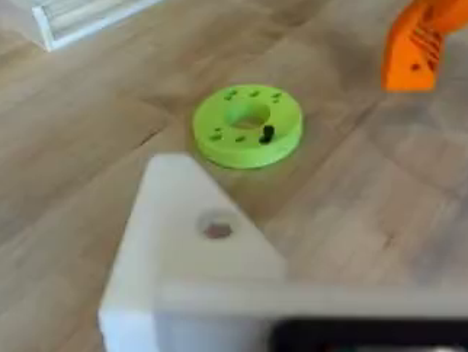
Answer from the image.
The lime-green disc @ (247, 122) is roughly 8.8 cm across.
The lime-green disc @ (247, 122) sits 44.5 cm from the camera.
